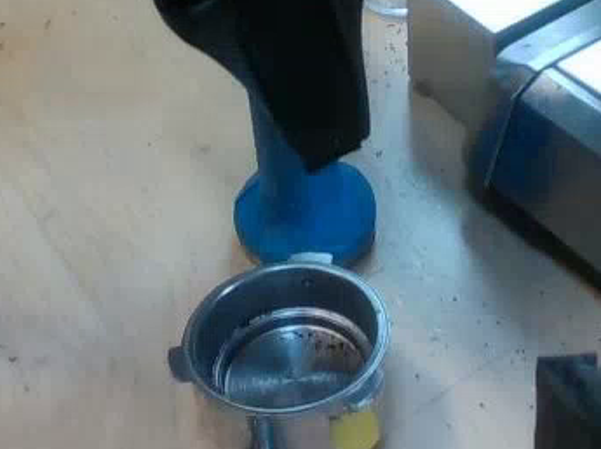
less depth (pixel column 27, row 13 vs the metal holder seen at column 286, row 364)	The metal holder seen at column 286, row 364
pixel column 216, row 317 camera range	0.315 m
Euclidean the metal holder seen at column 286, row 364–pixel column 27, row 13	0.254 m
